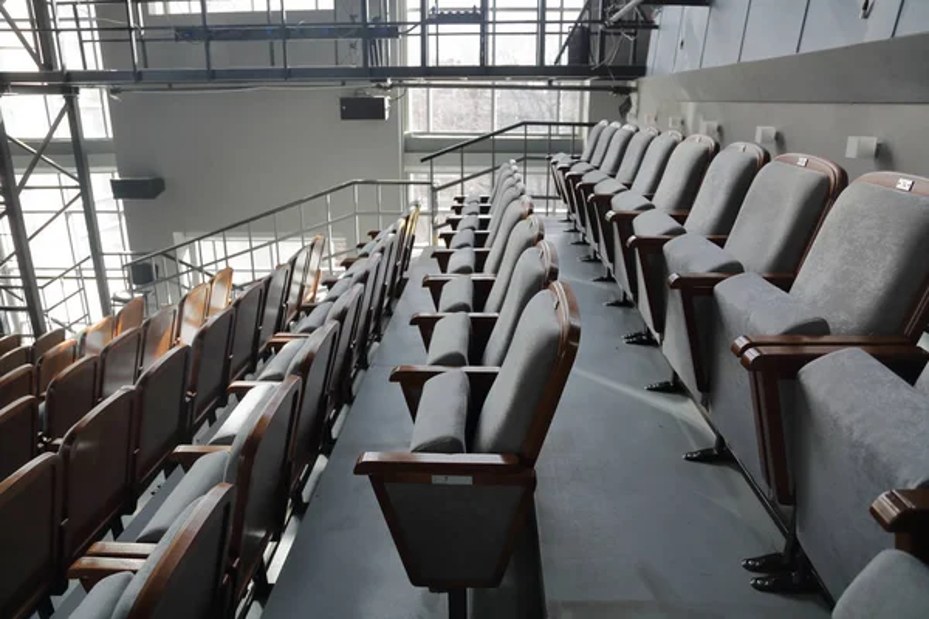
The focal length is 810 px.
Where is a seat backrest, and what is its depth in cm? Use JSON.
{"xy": [260, 478], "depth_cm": 241.1}
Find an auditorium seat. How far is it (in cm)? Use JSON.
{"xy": [818, 305], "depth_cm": 239.5}
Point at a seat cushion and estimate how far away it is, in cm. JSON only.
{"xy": [186, 494], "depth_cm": 254.8}
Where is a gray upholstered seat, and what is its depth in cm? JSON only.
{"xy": [745, 249], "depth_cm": 296.2}
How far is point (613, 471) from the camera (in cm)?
287.4
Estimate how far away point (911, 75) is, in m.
2.62
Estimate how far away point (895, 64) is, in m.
2.69
